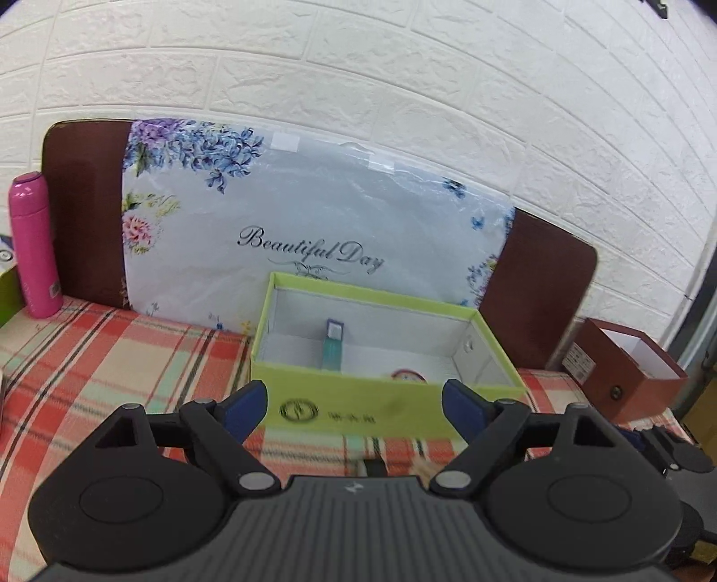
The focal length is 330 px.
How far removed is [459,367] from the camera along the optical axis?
18.00 inches

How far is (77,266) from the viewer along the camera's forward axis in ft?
1.147

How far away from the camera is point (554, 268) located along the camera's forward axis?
1.434ft

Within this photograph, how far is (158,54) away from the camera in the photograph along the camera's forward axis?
25.8cm

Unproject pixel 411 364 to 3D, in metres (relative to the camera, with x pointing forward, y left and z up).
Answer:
(0.449, -0.079, -0.085)

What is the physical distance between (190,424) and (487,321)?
1.503 feet

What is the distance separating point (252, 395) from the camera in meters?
0.120

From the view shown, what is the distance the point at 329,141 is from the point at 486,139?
19.7 cm

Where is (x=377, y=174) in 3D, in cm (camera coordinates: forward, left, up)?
(34.9, -2.6, 14.2)

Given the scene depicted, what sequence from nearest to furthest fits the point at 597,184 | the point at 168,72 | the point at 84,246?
1. the point at 168,72
2. the point at 84,246
3. the point at 597,184

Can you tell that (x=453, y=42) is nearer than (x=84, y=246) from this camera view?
Yes

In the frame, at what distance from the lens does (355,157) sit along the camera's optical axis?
13.39 inches

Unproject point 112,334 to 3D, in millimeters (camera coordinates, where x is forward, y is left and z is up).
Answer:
(337, 303, -39)

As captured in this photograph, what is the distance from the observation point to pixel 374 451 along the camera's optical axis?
1.029 feet

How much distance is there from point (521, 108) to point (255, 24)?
0.342 m

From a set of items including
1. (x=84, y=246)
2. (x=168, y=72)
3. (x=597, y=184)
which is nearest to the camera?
(x=168, y=72)

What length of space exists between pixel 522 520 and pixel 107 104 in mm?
500

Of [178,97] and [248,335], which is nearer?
[178,97]

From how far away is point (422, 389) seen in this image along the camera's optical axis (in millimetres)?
289

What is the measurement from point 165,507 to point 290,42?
1.328 ft

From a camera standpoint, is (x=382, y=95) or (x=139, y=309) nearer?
(x=382, y=95)

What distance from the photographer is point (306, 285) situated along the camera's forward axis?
1.318ft

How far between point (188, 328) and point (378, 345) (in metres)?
0.259
